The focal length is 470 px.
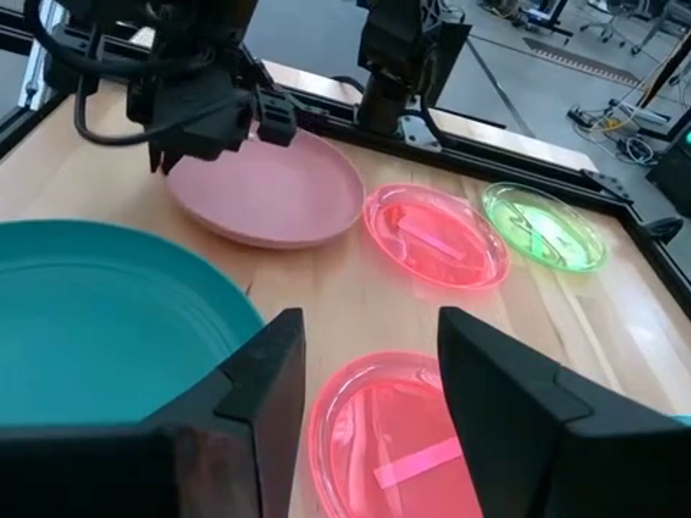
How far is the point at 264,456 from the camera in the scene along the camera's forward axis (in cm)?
6.6

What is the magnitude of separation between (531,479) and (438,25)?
524mm

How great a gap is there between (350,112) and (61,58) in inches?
15.22

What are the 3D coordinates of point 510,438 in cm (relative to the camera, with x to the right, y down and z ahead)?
(2.5, 2.8, 7.3)

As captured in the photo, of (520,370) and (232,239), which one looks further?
(232,239)

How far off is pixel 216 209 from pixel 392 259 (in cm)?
17.1

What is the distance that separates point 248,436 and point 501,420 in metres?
0.042

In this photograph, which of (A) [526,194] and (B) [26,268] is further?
(A) [526,194]

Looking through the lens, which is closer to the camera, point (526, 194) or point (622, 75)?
point (526, 194)

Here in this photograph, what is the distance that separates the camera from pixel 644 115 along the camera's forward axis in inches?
170.47

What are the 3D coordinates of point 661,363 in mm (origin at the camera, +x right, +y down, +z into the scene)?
(304, 101, 462)

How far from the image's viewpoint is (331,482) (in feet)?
0.910

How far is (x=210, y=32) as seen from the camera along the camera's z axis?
0.960 ft

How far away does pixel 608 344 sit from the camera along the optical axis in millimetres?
459

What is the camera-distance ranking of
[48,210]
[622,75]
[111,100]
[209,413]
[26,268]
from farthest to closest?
1. [622,75]
2. [111,100]
3. [48,210]
4. [26,268]
5. [209,413]

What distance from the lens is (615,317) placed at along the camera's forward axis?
19.49 inches

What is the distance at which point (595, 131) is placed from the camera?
13.262 ft

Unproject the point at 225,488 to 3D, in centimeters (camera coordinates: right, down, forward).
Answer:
(-1.3, 2.4, 4.9)

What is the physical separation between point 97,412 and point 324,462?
0.135 metres

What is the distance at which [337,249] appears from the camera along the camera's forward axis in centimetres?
43.6

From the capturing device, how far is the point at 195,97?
11.74 inches

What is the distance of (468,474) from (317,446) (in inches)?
4.06

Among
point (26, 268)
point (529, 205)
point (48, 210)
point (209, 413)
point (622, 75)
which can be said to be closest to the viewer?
point (209, 413)
